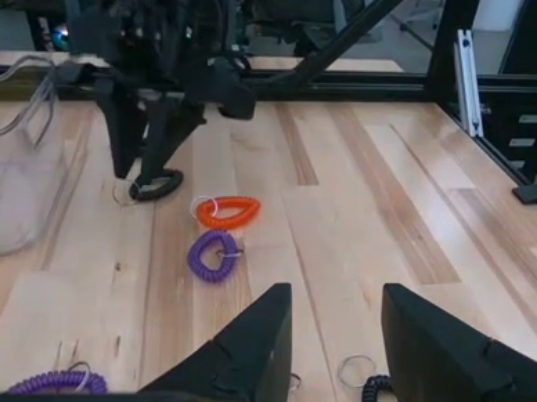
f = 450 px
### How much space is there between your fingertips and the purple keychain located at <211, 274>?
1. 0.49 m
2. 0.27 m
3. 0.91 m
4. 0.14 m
2

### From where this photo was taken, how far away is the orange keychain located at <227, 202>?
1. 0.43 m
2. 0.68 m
1

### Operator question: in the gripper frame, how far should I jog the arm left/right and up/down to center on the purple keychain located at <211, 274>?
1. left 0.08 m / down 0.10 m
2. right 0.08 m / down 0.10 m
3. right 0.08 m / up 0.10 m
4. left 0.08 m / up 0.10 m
1

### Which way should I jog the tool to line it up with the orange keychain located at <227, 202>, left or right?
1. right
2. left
2

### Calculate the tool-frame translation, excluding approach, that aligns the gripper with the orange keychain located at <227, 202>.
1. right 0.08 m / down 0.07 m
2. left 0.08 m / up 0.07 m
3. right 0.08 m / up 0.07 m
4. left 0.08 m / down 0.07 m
4

